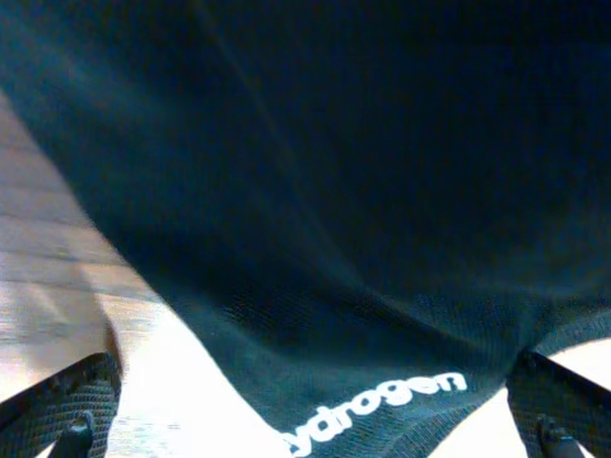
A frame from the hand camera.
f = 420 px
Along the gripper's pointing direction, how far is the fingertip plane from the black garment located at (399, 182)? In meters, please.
0.017 meters
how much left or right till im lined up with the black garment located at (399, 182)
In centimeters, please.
1.9 centimeters to the right
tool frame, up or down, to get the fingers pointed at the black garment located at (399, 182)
up
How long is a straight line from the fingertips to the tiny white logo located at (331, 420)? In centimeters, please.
2.0 centimeters
